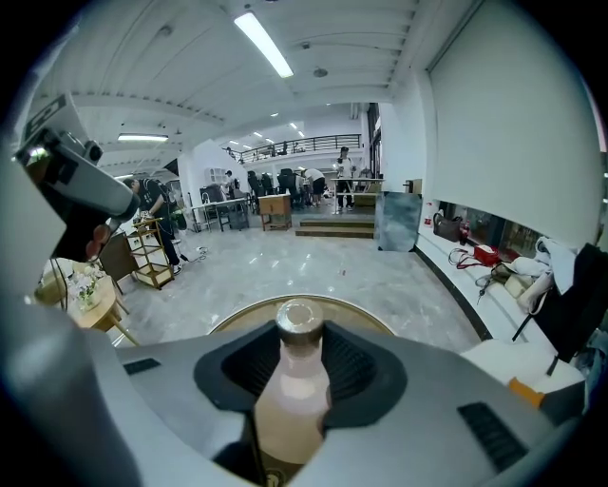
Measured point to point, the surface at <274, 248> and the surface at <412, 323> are six feet apart.
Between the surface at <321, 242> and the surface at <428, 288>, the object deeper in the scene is the surface at <321, 242>.
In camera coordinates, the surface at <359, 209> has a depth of eleven feet.
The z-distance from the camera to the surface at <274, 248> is seven feet.
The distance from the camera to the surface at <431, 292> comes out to three feet.
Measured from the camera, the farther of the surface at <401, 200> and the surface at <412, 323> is the surface at <401, 200>.
